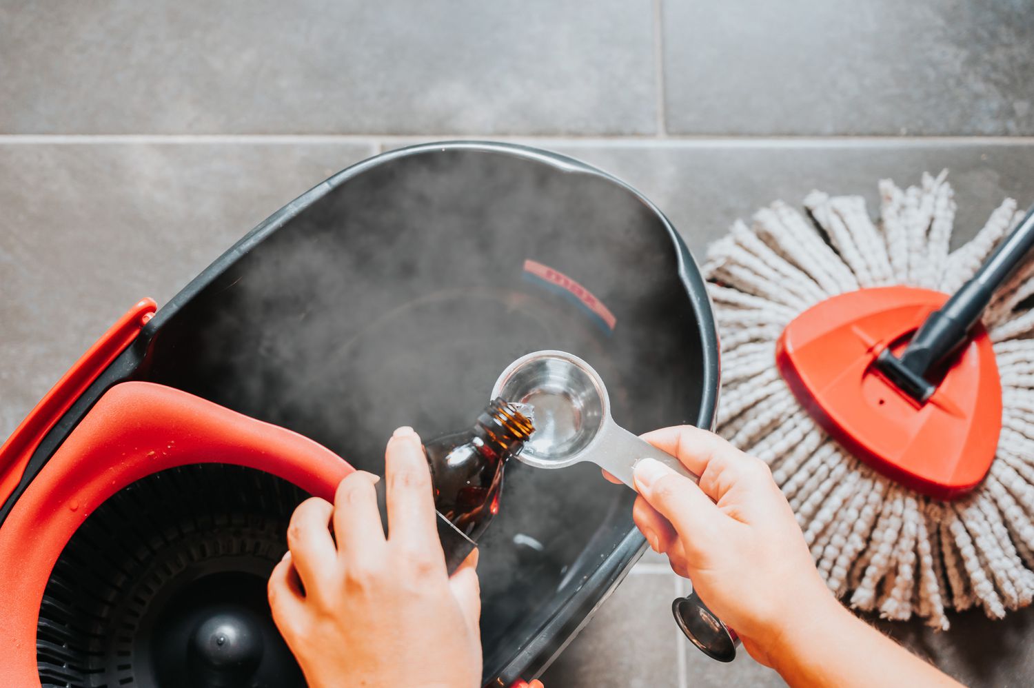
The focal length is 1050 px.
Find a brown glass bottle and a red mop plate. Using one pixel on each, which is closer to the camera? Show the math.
Brown glass bottle: pixel (475, 466), depth ≈ 50.1 cm
Red mop plate: pixel (879, 405), depth ≈ 64.0 cm
Depths: 50.1 < 64.0
Closer to the camera: brown glass bottle
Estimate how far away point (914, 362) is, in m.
0.635
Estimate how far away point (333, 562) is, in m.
0.451
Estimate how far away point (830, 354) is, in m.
0.644
